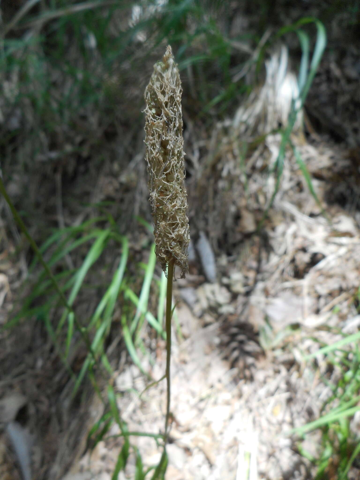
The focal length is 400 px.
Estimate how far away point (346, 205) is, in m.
0.278
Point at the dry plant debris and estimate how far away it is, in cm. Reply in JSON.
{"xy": [167, 164], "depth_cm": 12.9}
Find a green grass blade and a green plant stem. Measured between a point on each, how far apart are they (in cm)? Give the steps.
Green grass blade: pixel (144, 289), depth ≈ 24.9 cm
Green plant stem: pixel (168, 341), depth ≈ 15.2 cm
Offset in the image plane ≈ 1.9 cm
Depth offset = 24.9 − 15.2 = 9.7 cm
Distance = √(offset in the image plane² + depth offset²) = √(1.9² + 9.7²) = 9.9 cm
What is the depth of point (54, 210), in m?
0.347
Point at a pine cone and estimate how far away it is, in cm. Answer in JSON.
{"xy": [241, 347], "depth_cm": 24.5}
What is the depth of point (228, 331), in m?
0.252
